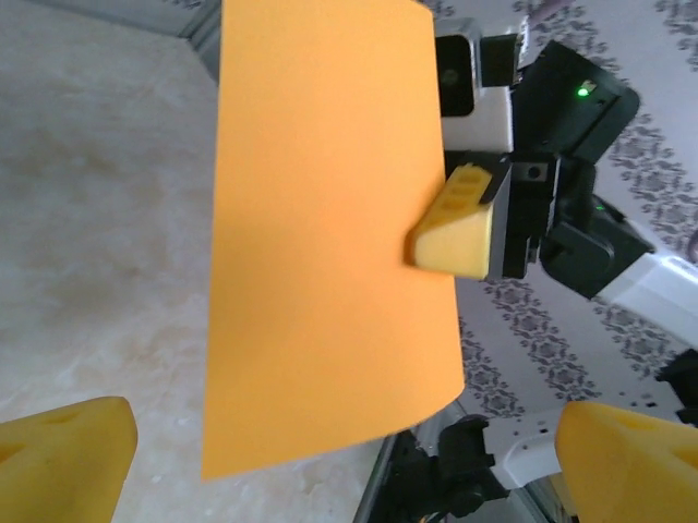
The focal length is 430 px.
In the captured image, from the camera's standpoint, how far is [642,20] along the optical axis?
57.2 centimetres

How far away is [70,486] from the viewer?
0.075 metres

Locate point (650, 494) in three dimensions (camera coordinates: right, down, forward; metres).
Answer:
(0.049, 0.037, 0.068)

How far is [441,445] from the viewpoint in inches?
20.57

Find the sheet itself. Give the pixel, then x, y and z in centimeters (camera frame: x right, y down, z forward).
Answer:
(327, 240), at (-0.5, -0.9, 15.3)

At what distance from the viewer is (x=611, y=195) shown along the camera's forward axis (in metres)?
0.647

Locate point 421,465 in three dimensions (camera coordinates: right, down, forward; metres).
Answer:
(0.100, 0.251, 0.534)

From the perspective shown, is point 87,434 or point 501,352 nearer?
point 87,434

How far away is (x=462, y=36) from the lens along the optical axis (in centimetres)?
19.9

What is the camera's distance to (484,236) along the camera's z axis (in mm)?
181

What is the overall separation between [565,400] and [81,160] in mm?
831

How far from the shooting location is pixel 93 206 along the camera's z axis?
425 millimetres

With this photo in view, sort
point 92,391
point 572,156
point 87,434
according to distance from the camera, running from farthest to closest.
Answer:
point 92,391 → point 572,156 → point 87,434

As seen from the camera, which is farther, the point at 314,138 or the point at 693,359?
the point at 693,359

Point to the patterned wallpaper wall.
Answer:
(567,338)

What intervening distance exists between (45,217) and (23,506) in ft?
1.278

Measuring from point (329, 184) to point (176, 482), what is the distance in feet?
1.036

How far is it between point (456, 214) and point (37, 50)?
1.729 ft

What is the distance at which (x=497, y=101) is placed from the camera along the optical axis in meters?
0.218
